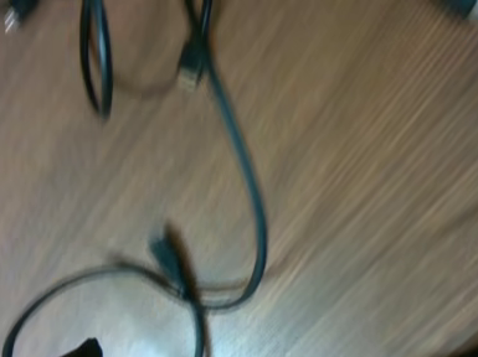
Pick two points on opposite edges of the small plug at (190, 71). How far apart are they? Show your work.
Actual span ≈ 2.9 cm
Edges: (190, 42), (190, 91)
Apparent span = 91 - 42 = 49 px
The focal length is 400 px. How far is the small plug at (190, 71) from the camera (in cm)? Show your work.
Distance from the camera = focal length · actual span / apparent span = 400 · 2.9 / 49 = 23.7 cm
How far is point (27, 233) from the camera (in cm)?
31.5
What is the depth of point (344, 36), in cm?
22.6
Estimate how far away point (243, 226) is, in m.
0.26
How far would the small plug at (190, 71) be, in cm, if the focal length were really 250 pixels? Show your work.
Distance from the camera = focal length · actual span / apparent span = 250 · 2.9 / 49 = 14.8 cm
